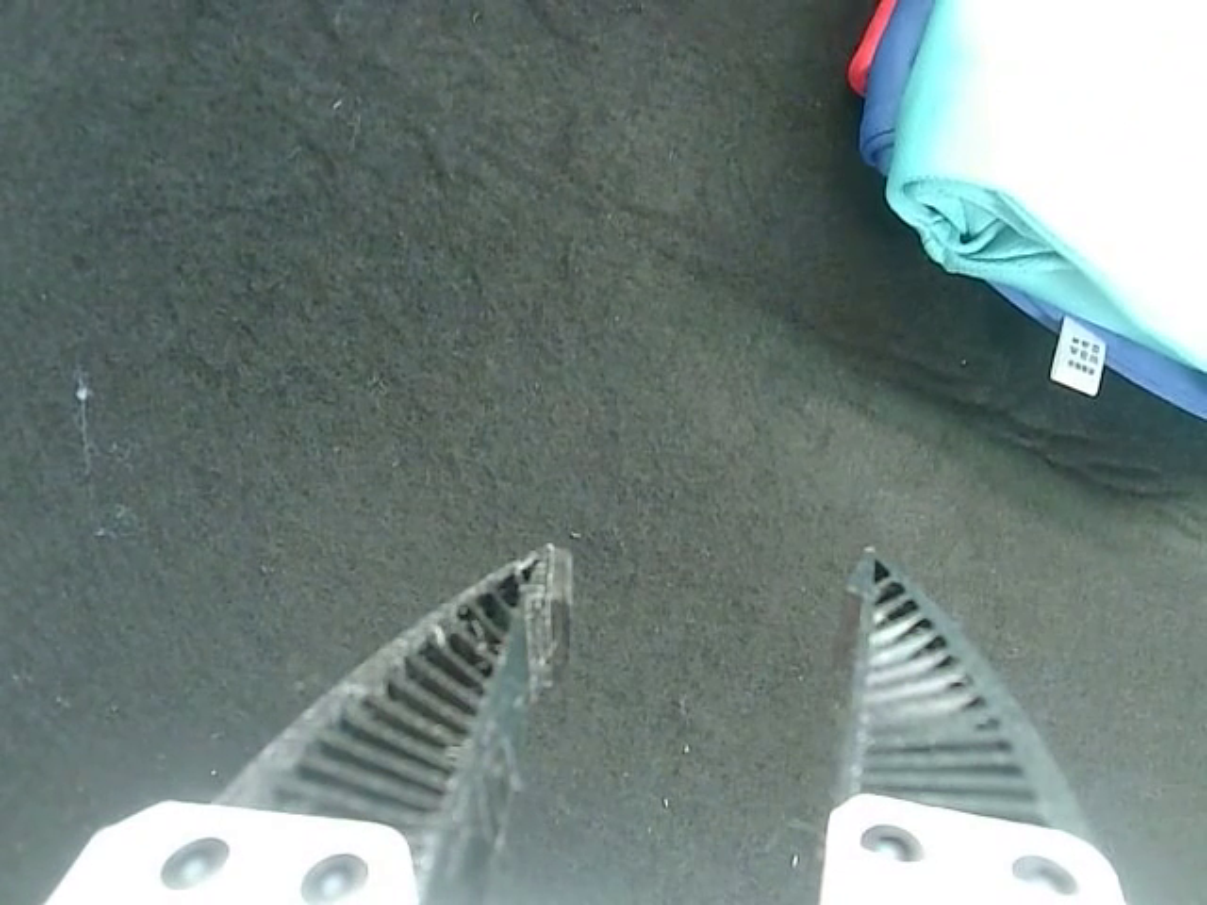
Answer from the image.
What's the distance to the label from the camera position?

approx. 23.4 cm

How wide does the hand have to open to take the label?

approx. 1.4 cm

